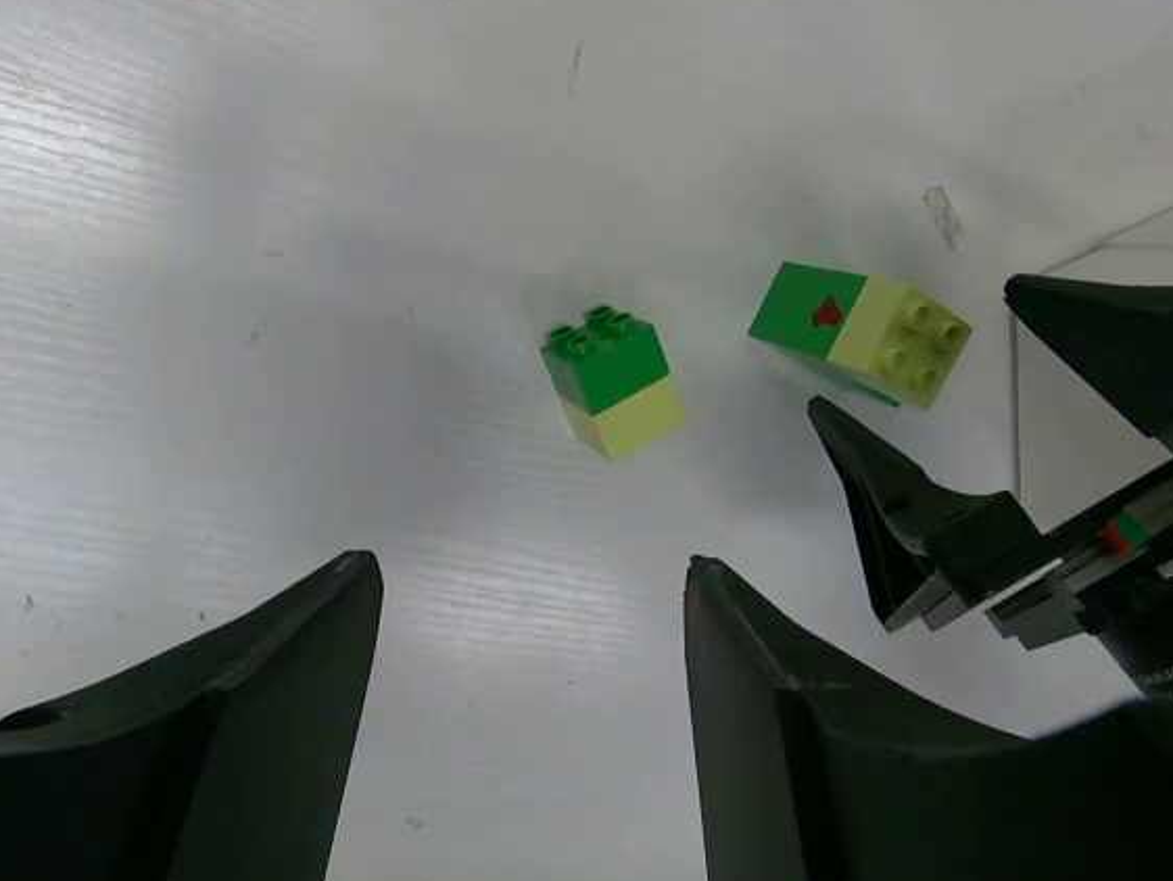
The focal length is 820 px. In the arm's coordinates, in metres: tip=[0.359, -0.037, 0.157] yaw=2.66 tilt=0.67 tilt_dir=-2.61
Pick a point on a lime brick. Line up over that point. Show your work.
Lime brick: pixel (650, 412)
Where the gripper would land: (368, 402)
Error right in the image ≈ 0.090 m
Error up in the image ≈ -0.004 m
Image right, in the arm's axes = (cos(yaw), sin(yaw)) = (cos(2.66), sin(2.66)) = (-0.886, 0.463)
Image up, in the arm's axes = (-sin(yaw), cos(yaw)) = (-0.463, -0.886)
Move = error right · image right + error up · image up = 0.090 · (-0.886, 0.463) + (-0.004) · (-0.463, -0.886) = (-0.078, 0.045) m
New position = tip + move = (0.359, -0.037) + (-0.078, 0.045) = (0.281, 0.008) m
Distance to move = √((-0.078)² + 0.045²) = 0.090 m
Lined up before the move (within 0.02 m)? 0.090 ≥ 0.02, so no
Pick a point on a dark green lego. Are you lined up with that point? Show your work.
Dark green lego: pixel (604, 360)
Where the gripper would land: (368, 402)
Error right in the image ≈ 0.072 m
Error up in the image ≈ 0.015 m
Image right, in the arm's axes = (cos(yaw), sin(yaw)) = (cos(2.66), sin(2.66)) = (-0.886, 0.463)
Image up, in the arm's axes = (-sin(yaw), cos(yaw)) = (-0.463, -0.886)
Move = error right · image right + error up · image up = 0.072 · (-0.886, 0.463) + 0.015 · (-0.463, -0.886) = (-0.071, 0.020) m
New position = tip + move = (0.359, -0.037) + (-0.071, 0.020) = (0.288, -0.017) m
Distance to move = √((-0.071)² + 0.020²) = 0.074 m
Lined up (within 0.02 m)? 0.074 ≥ 0.02, so no
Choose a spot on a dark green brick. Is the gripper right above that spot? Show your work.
Dark green brick: pixel (794, 318)
Where the gripper would land: (368, 402)
Error right in the image ≈ 0.152 m
Error up in the image ≈ 0.024 m
Image right, in the arm's axes = (cos(yaw), sin(yaw)) = (cos(2.66), sin(2.66)) = (-0.886, 0.463)
Image up, in the arm's axes = (-sin(yaw), cos(yaw)) = (-0.463, -0.886)
Move = error right · image right + error up · image up = 0.152 · (-0.886, 0.463) + 0.024 · (-0.463, -0.886) = (-0.146, 0.049) m
New position = tip + move = (0.359, -0.037) + (-0.146, 0.049) = (0.213, 0.012) m
Distance to move = √((-0.146)² + 0.049²) = 0.154 m
Lined up (within 0.02 m)? 0.154 ≥ 0.02, so no
